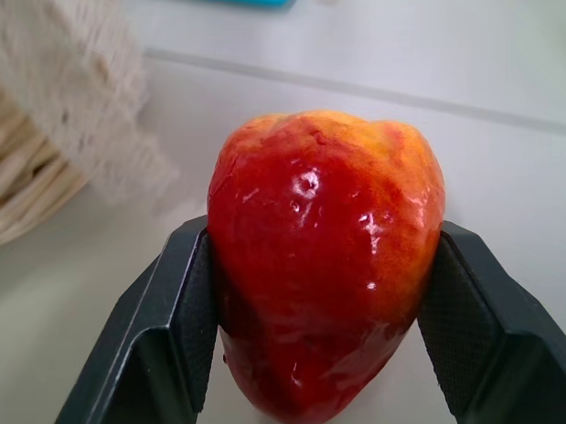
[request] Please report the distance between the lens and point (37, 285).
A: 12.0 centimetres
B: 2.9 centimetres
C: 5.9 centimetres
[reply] A
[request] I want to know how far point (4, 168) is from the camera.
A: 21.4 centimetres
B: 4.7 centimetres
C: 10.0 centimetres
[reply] C
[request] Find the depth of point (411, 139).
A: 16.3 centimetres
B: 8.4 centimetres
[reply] B
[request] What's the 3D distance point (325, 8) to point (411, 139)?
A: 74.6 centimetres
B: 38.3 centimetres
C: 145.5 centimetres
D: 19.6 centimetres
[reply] D
